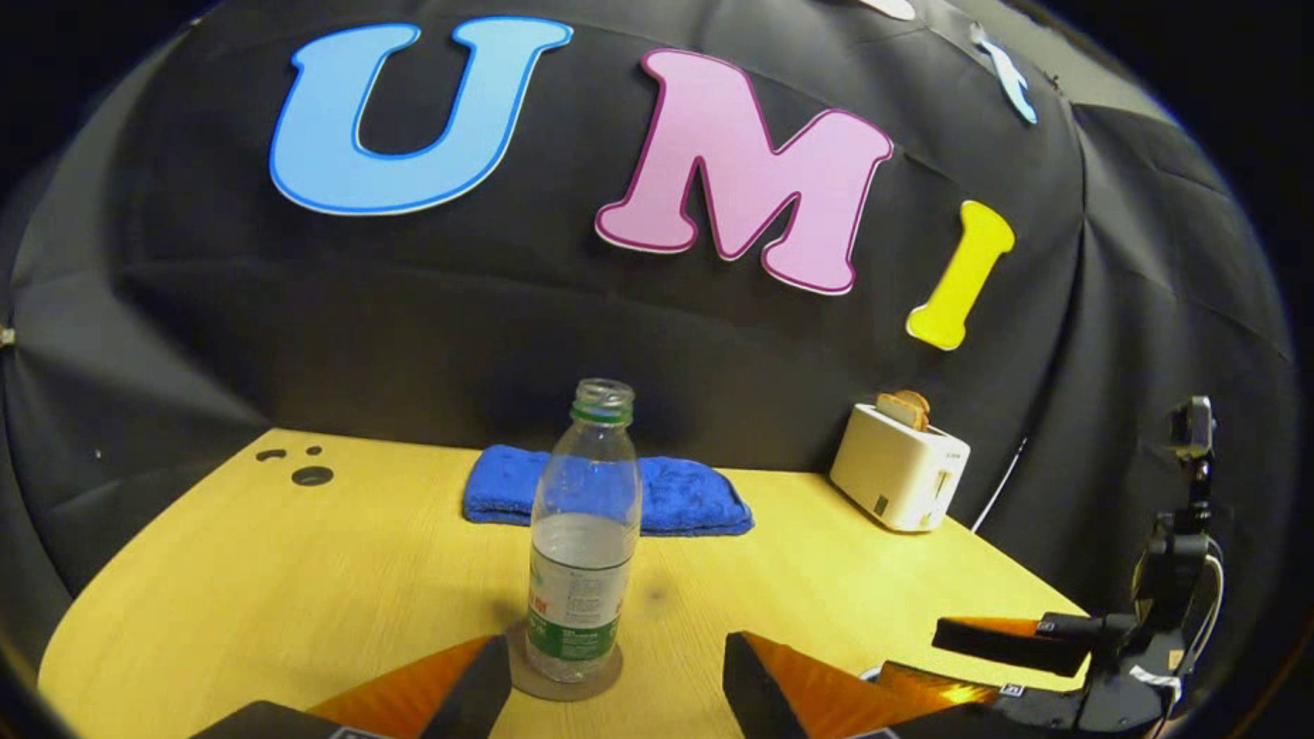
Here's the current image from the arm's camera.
### Width across the bottle, please. Answer in a sentence.
In reality, the bottle is 2.2 in wide.

### If I'm looking through this camera, how far away is the bottle? Answer in a sentence.
The estimated depth of the bottle from the camera is 8.6 in.

